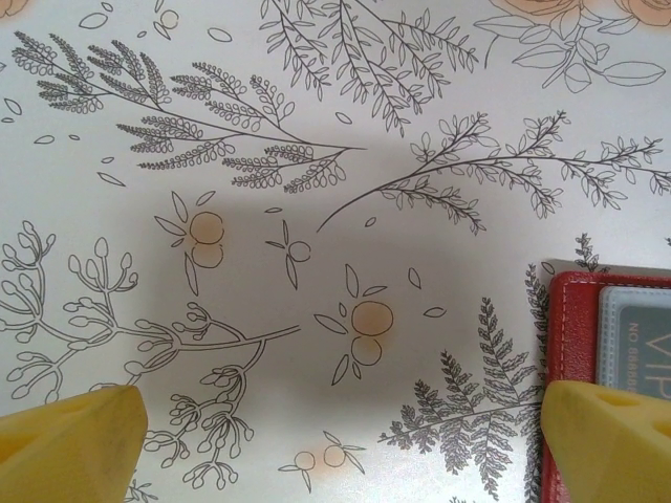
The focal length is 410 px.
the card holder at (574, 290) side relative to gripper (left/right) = right
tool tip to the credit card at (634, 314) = 90 mm
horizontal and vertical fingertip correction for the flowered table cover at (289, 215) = left by 17 mm / up by 27 mm
